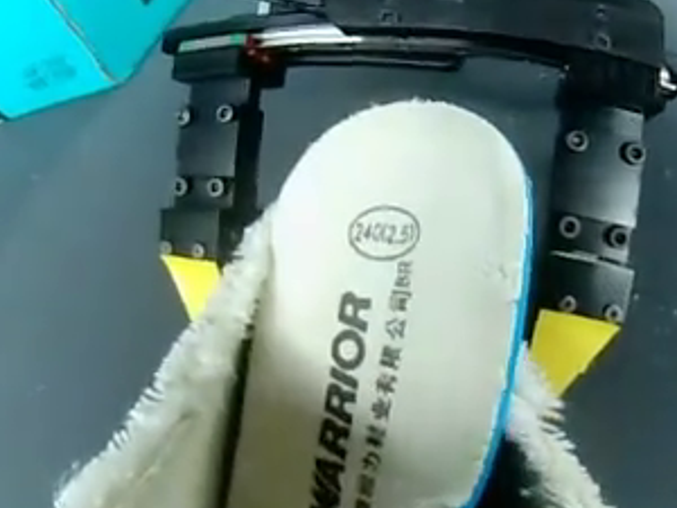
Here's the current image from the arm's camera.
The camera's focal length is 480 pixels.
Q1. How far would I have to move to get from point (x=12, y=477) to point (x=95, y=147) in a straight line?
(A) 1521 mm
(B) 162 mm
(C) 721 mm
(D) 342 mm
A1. (B) 162 mm

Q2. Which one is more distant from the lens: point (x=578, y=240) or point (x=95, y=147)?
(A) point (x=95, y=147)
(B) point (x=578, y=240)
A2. (A) point (x=95, y=147)

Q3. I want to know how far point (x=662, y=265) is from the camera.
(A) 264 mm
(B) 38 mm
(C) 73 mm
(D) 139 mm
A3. (D) 139 mm

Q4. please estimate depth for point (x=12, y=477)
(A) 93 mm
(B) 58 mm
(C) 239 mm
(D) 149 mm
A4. (D) 149 mm

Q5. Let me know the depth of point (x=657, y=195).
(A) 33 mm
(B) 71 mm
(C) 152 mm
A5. (C) 152 mm

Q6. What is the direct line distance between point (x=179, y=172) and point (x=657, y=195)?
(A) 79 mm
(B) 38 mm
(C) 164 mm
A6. (C) 164 mm

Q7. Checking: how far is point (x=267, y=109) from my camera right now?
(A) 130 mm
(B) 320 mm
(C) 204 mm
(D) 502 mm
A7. (C) 204 mm

